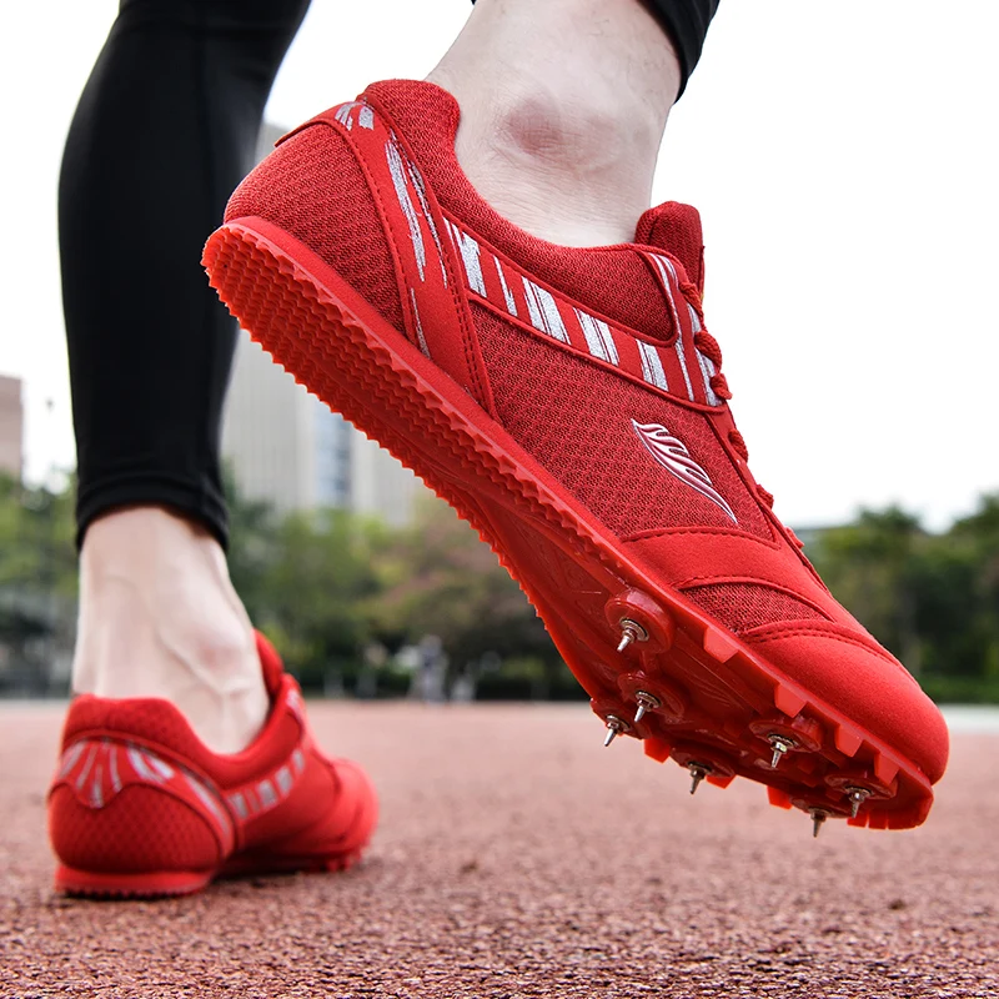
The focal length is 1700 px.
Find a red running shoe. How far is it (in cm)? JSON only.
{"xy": [573, 451], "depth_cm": 48.4}
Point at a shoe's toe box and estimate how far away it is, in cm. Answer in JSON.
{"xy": [859, 686], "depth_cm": 46.0}
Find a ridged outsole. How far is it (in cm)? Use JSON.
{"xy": [562, 553], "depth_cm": 47.3}
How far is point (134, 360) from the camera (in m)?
0.570
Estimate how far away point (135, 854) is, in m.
0.547
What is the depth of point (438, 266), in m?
0.485
